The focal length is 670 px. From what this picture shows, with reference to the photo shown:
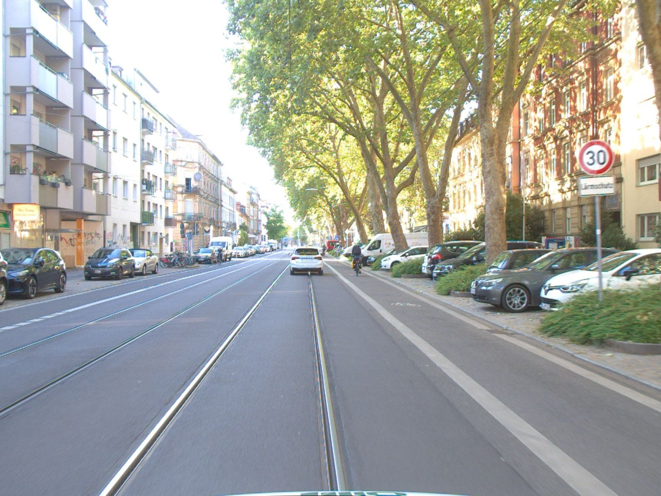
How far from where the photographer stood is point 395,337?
1134 cm

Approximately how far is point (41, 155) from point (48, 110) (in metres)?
2.60

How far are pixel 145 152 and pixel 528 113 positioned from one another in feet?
109

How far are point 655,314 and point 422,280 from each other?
1773 cm

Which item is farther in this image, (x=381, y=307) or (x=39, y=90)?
(x=39, y=90)

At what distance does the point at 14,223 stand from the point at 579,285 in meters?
29.8

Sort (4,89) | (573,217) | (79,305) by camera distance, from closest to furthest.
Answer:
(79,305) < (4,89) < (573,217)

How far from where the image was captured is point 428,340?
10.9 meters

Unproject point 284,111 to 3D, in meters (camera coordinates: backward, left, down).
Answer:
(-43.26, 3.02, -8.44)

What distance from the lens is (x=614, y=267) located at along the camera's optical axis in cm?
1405

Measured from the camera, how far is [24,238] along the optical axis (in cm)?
3548

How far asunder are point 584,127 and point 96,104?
30.4m

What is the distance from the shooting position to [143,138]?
61.6 m

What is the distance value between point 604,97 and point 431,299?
24752 millimetres

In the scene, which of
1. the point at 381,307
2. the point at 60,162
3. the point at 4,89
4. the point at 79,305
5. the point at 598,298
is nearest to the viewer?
the point at 598,298

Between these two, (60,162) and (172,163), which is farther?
(172,163)

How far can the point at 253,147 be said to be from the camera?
62863mm

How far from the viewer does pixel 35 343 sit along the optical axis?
10.3m

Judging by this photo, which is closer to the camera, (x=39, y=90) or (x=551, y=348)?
(x=551, y=348)

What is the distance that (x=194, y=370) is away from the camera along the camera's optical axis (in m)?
8.06

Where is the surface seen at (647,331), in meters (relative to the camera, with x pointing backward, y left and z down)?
(-10.13, -4.76, 1.20)

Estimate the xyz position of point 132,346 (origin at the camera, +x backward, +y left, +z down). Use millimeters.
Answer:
(-9888, 2949, 1392)

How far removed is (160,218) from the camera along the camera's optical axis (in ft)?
225
